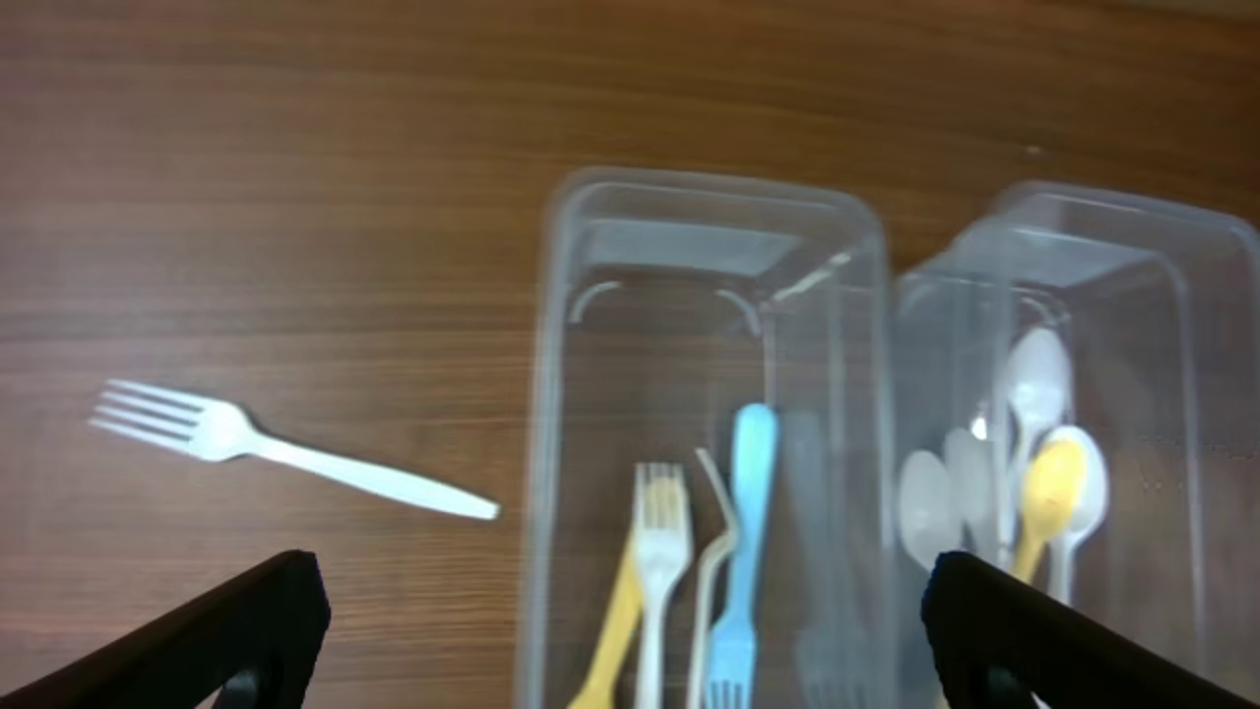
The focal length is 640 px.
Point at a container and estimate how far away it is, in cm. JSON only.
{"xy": [715, 276], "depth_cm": 34.7}
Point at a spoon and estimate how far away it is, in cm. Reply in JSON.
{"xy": [1052, 495], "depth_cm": 33.4}
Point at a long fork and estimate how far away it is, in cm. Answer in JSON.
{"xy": [193, 424], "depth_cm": 29.6}
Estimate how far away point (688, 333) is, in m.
0.34
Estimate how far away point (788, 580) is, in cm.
32.9
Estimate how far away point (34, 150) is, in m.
0.31
